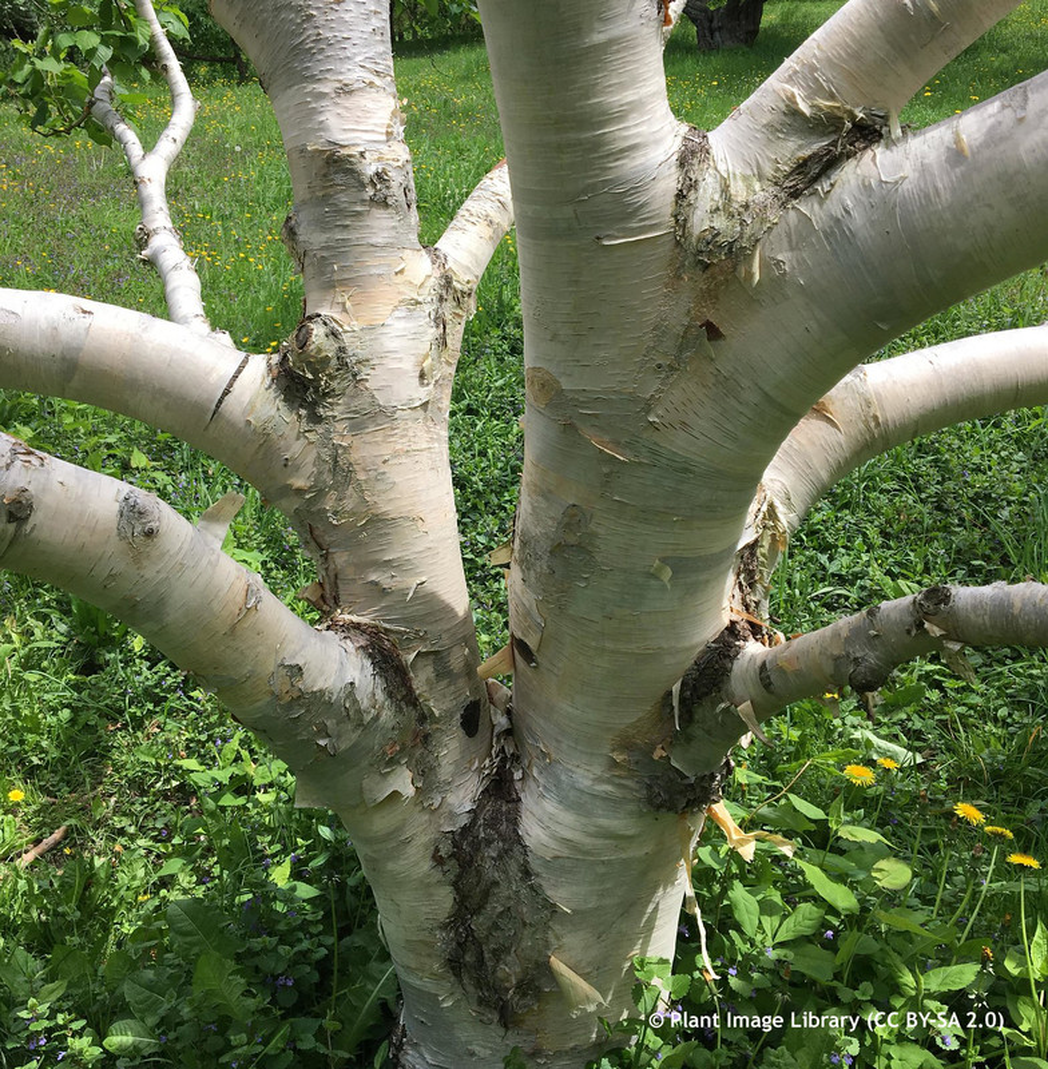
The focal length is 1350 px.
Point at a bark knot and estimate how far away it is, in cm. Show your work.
Pixel: (496, 906)
Edge pixels: (499, 759), (504, 1026)
Apparent size = √((504 − 499)² + (1026 − 759)²) = 267 px
Real size ≈ 26.4 cm
Depth = focal length × real size ÷ apparent size = 1350 × 26.4 ÷ 267 = 133.5 cm
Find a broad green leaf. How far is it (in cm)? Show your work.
Pixel: (198, 928)
Edge pixels: (167, 907), (231, 950)
Apparent size = √((231 − 167)² + (950 − 907)²) = 77 px
Real size ≈ 8.8 cm
Depth = focal length × real size ÷ apparent size = 1350 × 8.8 ÷ 77 = 154.3 cm
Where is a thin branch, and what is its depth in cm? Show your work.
Pixel: (479, 227)
Edge pixels: (457, 281), (504, 161)
Apparent size = √((504 − 457)² + (281 − 161)²) = 129 px
Real size ≈ 13.8 cm
Depth = focal length × real size ÷ apparent size = 1350 × 13.8 ÷ 129 = 144.4 cm
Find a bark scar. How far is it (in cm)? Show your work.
Pixel: (229, 386)
Edge pixels: (207, 421), (249, 353)
Apparent size = √((249 − 207)² + (421 − 353)²) = 80 px
Real size ≈ 7.1 cm
Depth = focal length × real size ÷ apparent size = 1350 × 7.1 ÷ 80 = 119.8 cm
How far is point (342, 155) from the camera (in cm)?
126.4
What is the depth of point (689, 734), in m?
1.218
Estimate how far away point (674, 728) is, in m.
1.233
